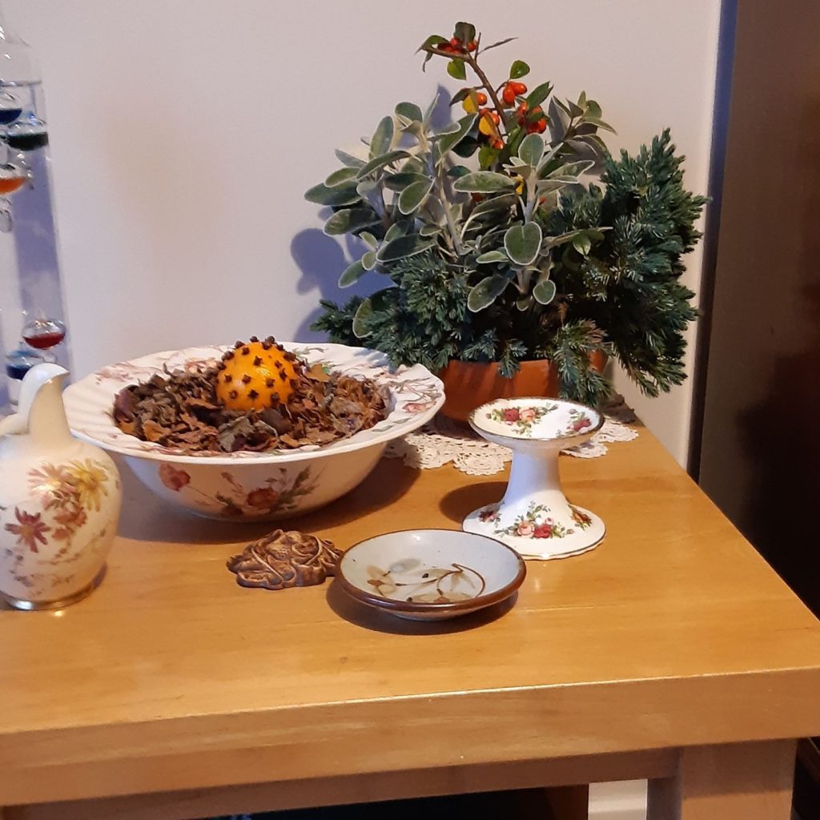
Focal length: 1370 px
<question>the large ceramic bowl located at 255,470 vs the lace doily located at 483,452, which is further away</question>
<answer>The lace doily.</answer>
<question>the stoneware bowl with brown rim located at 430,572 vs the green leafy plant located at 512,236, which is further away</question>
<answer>The green leafy plant.</answer>
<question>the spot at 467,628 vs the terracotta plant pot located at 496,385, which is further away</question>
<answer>The terracotta plant pot located at 496,385.</answer>
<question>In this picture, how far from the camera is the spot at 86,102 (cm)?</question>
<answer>134.1 centimetres.</answer>
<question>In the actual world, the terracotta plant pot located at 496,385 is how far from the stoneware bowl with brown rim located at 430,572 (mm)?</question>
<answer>277 millimetres.</answer>
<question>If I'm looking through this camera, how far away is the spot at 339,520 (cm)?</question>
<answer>110.8 centimetres.</answer>
